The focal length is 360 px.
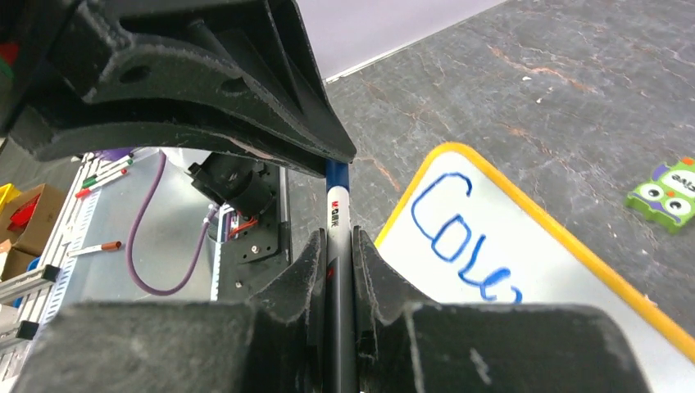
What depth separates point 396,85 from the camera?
0.59m

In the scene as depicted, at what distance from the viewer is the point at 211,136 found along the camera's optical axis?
135 mm

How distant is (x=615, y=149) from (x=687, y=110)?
0.269 feet

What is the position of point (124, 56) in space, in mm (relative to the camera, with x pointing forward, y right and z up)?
(80, -50, 32)

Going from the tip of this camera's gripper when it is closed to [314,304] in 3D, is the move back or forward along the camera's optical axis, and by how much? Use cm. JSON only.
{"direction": "back", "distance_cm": 7.5}

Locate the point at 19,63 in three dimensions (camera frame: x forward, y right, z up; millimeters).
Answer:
(86, -80, 33)

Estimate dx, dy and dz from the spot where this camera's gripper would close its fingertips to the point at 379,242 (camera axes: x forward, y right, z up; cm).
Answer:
(13.8, 2.8, -2.0)

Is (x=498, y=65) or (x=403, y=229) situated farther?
(x=498, y=65)

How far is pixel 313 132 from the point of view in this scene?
0.15 meters

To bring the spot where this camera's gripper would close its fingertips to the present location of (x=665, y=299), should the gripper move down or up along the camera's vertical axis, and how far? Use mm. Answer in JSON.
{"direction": "down", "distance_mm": 72}

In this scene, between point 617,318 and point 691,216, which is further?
point 691,216

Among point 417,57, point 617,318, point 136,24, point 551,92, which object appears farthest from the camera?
point 417,57

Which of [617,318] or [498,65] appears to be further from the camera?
[498,65]

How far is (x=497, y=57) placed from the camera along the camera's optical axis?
0.53m

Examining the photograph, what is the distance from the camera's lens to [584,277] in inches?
6.54

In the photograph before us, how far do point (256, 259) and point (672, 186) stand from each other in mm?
477

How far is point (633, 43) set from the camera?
17.85 inches

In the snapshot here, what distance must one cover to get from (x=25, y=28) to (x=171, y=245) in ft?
1.87

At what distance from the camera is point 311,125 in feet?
0.50

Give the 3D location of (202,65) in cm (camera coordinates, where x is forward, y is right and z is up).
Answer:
(9.7, -4.0, 3.7)

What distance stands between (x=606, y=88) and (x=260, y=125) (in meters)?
0.48

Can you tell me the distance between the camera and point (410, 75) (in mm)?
588

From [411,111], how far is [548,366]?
0.54 meters

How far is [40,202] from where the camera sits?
221.4 centimetres

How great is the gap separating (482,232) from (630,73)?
0.39 metres

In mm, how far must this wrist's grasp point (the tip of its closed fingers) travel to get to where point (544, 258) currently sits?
110

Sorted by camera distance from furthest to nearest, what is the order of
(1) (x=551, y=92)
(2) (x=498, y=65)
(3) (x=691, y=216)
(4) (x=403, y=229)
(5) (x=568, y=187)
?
1. (2) (x=498, y=65)
2. (1) (x=551, y=92)
3. (5) (x=568, y=187)
4. (3) (x=691, y=216)
5. (4) (x=403, y=229)
